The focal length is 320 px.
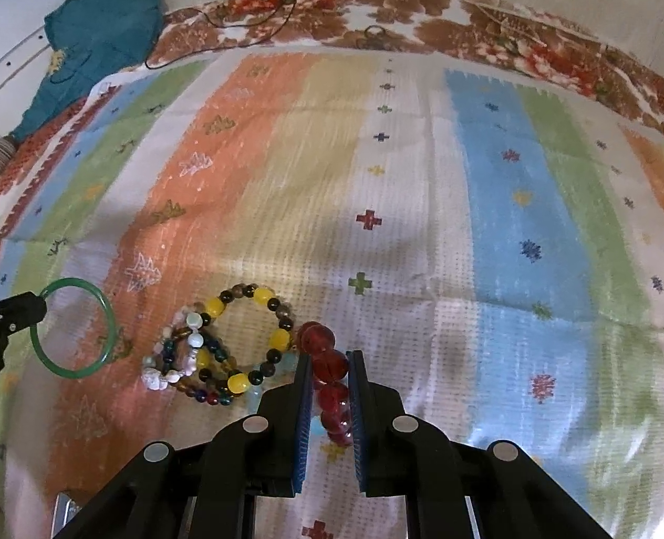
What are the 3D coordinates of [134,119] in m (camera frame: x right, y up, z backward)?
(-0.299, 0.232, -0.386)

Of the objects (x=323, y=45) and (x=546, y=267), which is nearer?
(x=546, y=267)

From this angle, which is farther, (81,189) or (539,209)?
(81,189)

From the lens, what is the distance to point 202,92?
0.391 m

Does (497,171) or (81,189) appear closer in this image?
(497,171)

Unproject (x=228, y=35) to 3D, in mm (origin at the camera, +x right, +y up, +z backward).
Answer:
(-217, 494, -521)

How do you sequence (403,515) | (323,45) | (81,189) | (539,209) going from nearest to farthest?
(403,515), (539,209), (81,189), (323,45)

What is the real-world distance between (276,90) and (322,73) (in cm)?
7.5

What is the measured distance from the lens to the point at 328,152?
0.303m

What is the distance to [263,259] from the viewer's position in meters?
0.244

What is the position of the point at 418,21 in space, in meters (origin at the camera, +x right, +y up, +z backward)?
(0.165, 0.488, -0.478)

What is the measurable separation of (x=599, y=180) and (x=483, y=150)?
6.62 inches

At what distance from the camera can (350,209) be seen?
0.262m

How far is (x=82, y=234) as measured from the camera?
275 millimetres

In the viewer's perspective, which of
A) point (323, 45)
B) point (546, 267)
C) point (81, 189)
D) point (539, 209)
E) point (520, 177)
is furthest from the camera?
point (323, 45)

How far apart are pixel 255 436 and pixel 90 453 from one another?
0.219 meters

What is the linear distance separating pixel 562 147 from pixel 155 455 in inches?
18.42

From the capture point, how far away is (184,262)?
0.823 feet

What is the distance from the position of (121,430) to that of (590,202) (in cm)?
49.1

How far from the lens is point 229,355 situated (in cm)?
20.9

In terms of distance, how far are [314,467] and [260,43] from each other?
64.0 cm

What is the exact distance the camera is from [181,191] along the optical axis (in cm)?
29.3

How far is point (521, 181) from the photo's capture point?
0.277 meters
